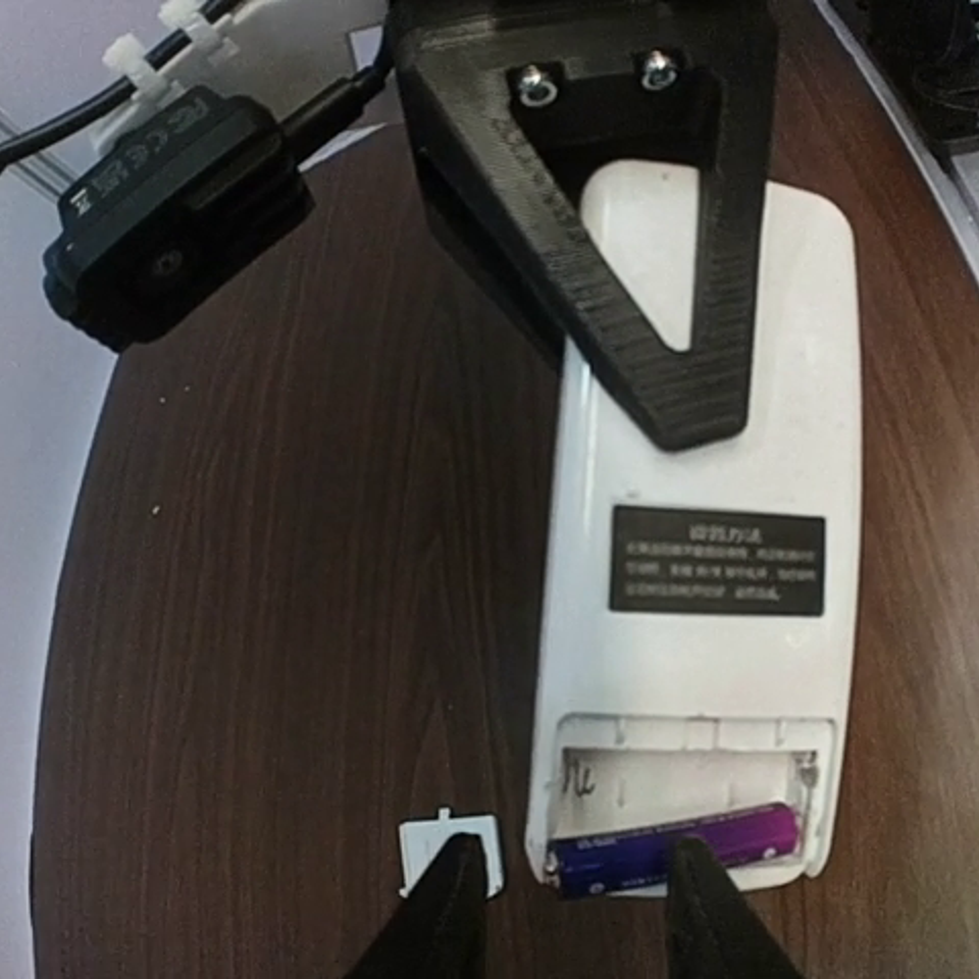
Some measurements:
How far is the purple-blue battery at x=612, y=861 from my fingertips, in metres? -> 0.008 metres
